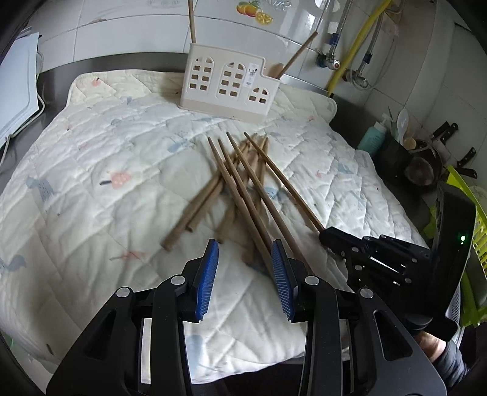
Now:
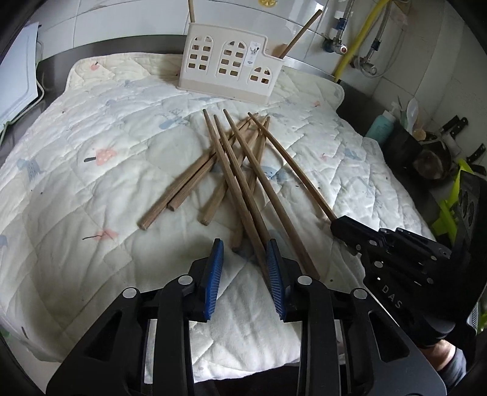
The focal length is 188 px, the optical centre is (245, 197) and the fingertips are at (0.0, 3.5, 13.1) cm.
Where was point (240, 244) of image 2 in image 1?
[252, 258]
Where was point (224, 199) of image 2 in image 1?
[235, 219]
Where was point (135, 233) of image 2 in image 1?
[159, 253]
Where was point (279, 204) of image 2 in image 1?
[281, 220]
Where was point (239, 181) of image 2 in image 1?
[245, 201]
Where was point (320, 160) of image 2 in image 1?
[315, 177]
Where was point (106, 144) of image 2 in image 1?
[119, 167]
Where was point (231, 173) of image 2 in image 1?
[237, 193]
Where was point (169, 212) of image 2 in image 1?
[188, 233]
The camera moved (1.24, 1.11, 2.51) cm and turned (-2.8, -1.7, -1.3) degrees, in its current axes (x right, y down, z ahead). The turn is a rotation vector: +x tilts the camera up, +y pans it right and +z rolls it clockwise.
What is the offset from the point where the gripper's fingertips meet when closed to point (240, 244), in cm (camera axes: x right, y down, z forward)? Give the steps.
Same point in image 1: (252, 258)
Lens distortion: small
With the camera's turn undone = (252, 258) rotated by (2.8, 1.7, 1.3) degrees = (256, 248)
Disparity in x = 256 - 240 = 16 px
Pixels from centre = 256 - 245 = 11 px
Depth = (focal length * move right - pixels from centre * move ahead) / disparity = (188 * 1.24 - 11 * 2.51) / 16 = (233.12 - 27.61) / 16 = 205.51 / 16 = 12.8 cm
Right of the camera = (x - centre x) * depth / focal length = (240 - 245) * 12.8 / 188 = -0.3 cm
Down from the camera = (y - centre y) * depth / focal length = (244 - 197) * 12.8 / 188 = 3.2 cm
From the fingertips = (right, down, depth) - fingertips = (-0.3, 3.2, 12.8) - (0.0, 3.5, 13.1) = (-0.3, -0.3, -0.3) cm
If I closed now, would that point be between the fingertips? yes
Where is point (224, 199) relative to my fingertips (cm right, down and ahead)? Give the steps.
Same point in image 1: (235, 219)
Lens distortion: small
With the camera's turn undone = (235, 219) rotated by (2.8, 1.7, 1.3) degrees = (240, 210)
Disparity in x = 240 - 224 = 16 px
Pixels from centre = 240 - 245 = -5 px
Depth = (focal length * move right - pixels from centre * move ahead) / disparity = (188 * 1.24 - (-5) * 2.51) / 16 = (233.12 - (-12.55)) / 16 = 245.67 / 16 = 15.4 cm
Right of the camera = (x - centre x) * depth / focal length = (224 - 245) * 15.4 / 188 = -1.7 cm
Down from the camera = (y - centre y) * depth / focal length = (199 - 197) * 15.4 / 188 = 0.2 cm
From the fingertips = (right, down, depth) - fingertips = (-1.7, 0.2, 15.4) - (0.0, 3.5, 13.1) = (-1.7, -3.3, 2.3) cm
If I closed now, would that point be between the fingertips? no
